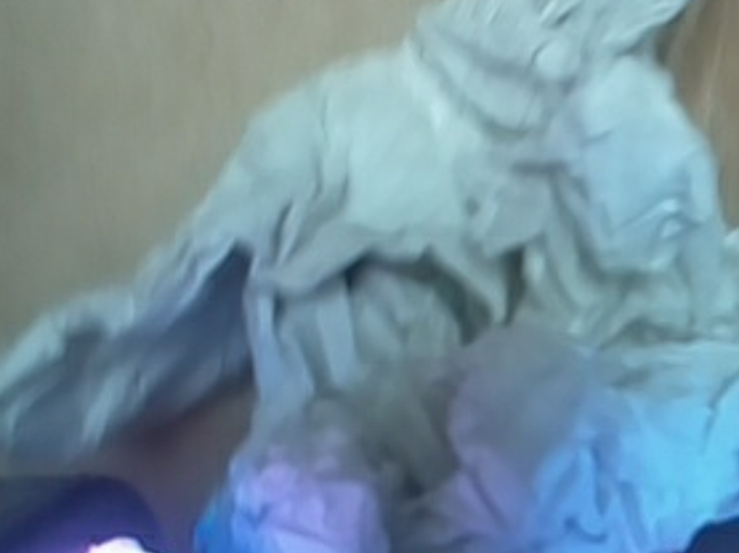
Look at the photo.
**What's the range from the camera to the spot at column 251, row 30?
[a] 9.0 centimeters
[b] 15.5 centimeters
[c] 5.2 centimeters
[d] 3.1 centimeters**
[a] 9.0 centimeters

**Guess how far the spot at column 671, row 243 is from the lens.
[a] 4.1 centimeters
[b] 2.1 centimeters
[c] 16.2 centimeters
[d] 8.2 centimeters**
[d] 8.2 centimeters

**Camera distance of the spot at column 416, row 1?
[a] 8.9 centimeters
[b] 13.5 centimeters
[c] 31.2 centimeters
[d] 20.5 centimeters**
[a] 8.9 centimeters

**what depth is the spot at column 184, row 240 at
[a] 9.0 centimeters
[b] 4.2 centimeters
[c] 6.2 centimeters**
[a] 9.0 centimeters

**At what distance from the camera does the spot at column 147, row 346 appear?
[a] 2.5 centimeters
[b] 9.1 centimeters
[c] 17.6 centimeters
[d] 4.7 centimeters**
[b] 9.1 centimeters

